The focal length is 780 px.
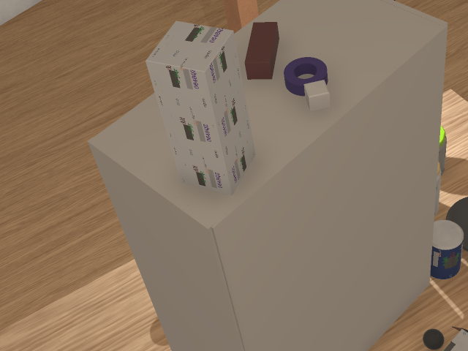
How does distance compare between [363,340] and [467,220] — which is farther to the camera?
[467,220]

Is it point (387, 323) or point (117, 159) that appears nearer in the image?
point (117, 159)

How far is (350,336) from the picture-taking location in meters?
1.411

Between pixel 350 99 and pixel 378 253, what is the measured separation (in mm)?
377

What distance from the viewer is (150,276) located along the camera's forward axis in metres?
1.251

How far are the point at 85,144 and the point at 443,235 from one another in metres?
1.959

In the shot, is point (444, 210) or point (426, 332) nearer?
point (426, 332)

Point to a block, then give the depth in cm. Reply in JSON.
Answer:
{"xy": [316, 95], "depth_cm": 101.6}

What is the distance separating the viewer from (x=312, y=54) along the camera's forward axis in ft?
3.654

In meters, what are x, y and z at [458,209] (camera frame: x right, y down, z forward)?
(0.478, 0.073, 1.669)

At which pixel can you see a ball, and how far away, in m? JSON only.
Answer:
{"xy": [433, 339], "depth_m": 1.468}

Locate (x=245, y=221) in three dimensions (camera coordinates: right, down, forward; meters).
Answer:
(0.014, 0.058, 0.972)

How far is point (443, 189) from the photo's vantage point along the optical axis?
1.751 m

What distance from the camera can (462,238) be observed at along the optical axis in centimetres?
152.5

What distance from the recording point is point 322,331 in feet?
4.299

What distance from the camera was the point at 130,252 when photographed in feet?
9.124

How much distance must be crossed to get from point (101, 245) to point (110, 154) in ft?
6.026

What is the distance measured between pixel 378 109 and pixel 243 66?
20.0cm

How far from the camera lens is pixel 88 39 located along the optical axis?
12.046ft
